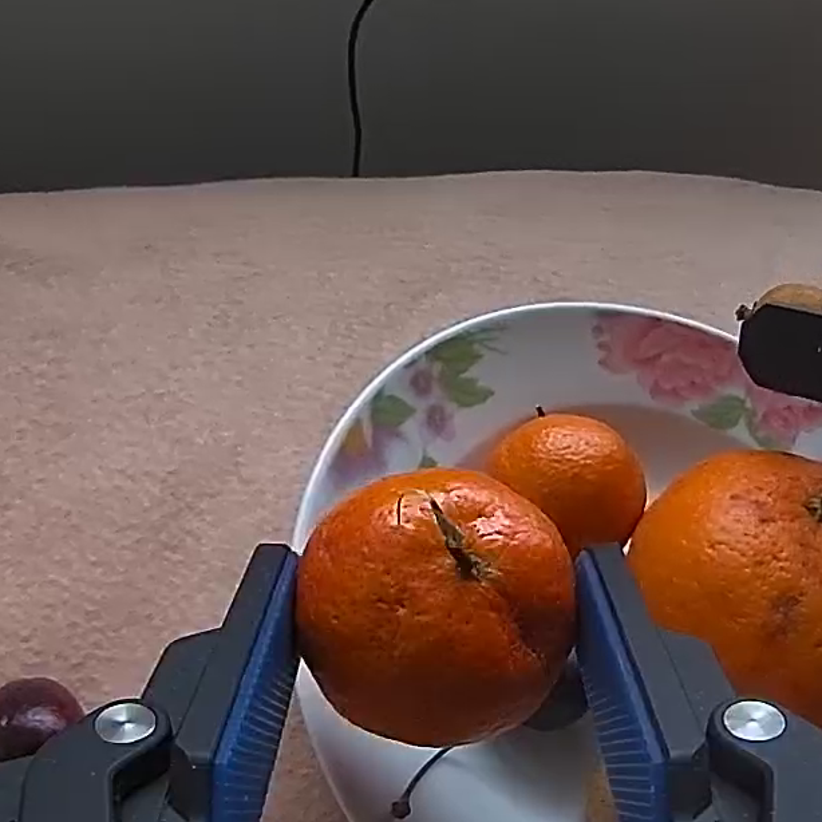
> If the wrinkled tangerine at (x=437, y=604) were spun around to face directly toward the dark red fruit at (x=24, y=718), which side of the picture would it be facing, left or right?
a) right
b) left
b
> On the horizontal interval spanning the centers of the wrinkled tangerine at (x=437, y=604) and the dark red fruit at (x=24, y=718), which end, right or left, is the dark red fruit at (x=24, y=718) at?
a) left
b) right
a
